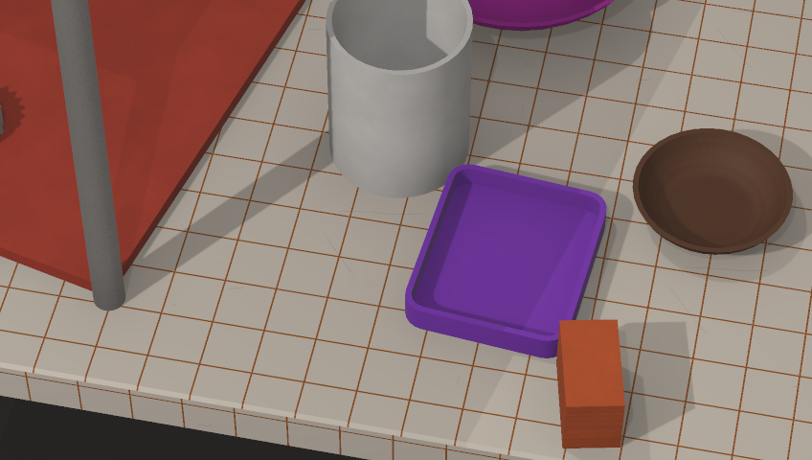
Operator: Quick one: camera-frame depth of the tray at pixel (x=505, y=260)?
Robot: Depth: 1.46 meters.
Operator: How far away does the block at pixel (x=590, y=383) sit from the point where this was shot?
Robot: The depth is 1.37 meters.
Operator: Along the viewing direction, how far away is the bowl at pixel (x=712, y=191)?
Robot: That's 1.49 meters.
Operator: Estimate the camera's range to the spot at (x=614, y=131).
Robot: Somewhere near 1.52 meters.
